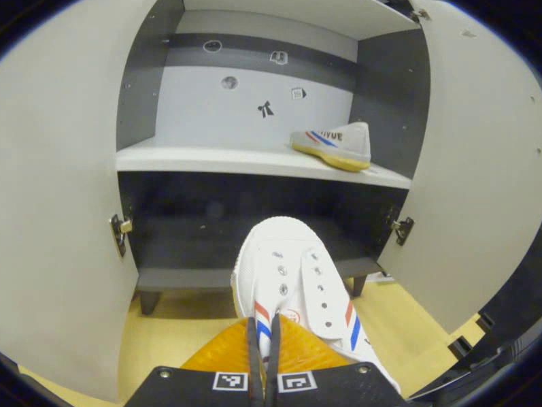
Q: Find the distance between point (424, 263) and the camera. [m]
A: Approximately 0.401 meters.
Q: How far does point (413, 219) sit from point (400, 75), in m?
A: Approximately 0.503 meters.
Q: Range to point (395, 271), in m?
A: Approximately 0.482 meters.
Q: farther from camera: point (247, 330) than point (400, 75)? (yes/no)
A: No.
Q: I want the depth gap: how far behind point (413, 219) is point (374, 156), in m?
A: Approximately 0.163 meters.
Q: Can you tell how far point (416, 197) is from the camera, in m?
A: Approximately 0.452 meters.
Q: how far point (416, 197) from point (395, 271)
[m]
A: Approximately 0.226 meters.
